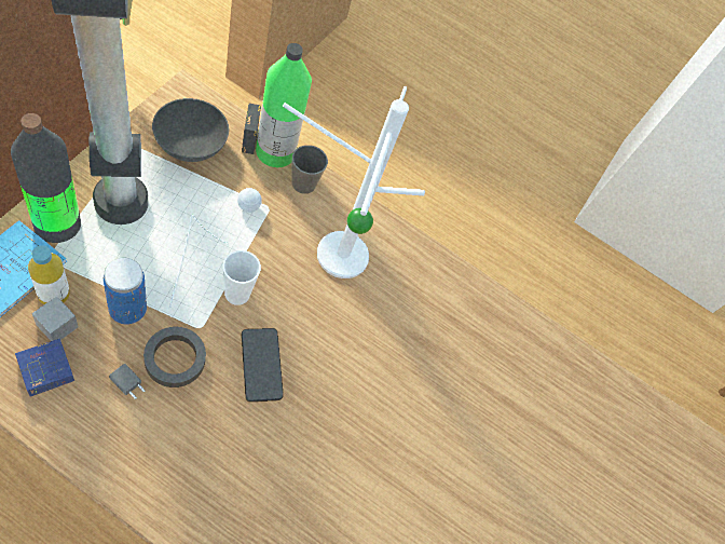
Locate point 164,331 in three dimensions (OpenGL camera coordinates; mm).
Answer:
(-365, -110, -1375)

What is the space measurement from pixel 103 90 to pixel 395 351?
0.725 metres

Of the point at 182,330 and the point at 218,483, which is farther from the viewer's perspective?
the point at 182,330

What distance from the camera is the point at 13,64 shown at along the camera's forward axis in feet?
5.384

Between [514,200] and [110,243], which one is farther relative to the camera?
[514,200]

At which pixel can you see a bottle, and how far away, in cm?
(45, 180), 126.6 cm

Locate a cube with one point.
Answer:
(55, 320)

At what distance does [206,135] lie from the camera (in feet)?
5.348

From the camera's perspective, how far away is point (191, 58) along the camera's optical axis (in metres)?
2.700

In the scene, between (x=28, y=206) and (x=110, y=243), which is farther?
(x=110, y=243)

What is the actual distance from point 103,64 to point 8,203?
104.5cm

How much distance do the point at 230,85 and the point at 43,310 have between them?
1550mm

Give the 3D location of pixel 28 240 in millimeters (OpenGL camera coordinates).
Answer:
(-634, 60, -1416)

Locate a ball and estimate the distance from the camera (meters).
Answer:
(249, 200), 1.525 meters

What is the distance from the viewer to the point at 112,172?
1351mm

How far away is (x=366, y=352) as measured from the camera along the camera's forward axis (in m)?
1.470

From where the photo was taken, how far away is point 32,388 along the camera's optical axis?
1.269 metres

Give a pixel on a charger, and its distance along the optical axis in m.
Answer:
(125,380), 1.324 m

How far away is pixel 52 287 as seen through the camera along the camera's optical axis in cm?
131.7

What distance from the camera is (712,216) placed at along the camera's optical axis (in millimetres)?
2366

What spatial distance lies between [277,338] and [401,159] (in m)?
1.393
